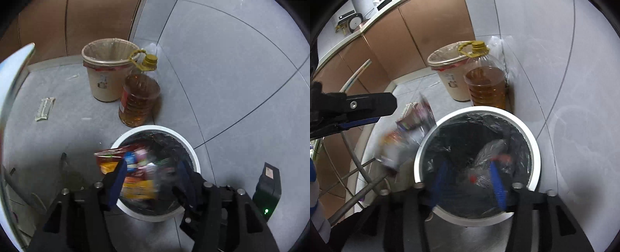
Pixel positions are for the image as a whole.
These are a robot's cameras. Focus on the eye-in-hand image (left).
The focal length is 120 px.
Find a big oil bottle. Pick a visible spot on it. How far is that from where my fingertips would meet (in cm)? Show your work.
Where the fingertips would meet: pixel (153, 161), depth ≈ 13.1 cm
Big oil bottle: pixel (138, 99), depth ≈ 42.3 cm
Forward = object depth - fingertip depth = 42.3 - 13.1 = 29.2 cm
Right of the fingertips ≈ -5.4 cm
Down from the fingertips ≈ -14.9 cm
Distance = √(forward² + right² + down²) = √(29.2² + (-5.4)² + (-14.9)²) = 33.2 cm
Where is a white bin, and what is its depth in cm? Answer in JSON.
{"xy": [193, 154], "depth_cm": 32.1}
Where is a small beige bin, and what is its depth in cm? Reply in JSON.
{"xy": [104, 77], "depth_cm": 43.5}
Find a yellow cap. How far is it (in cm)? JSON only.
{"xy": [150, 59], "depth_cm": 32.9}
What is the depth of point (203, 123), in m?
0.309
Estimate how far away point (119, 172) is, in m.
0.100
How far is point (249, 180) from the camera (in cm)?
17.0
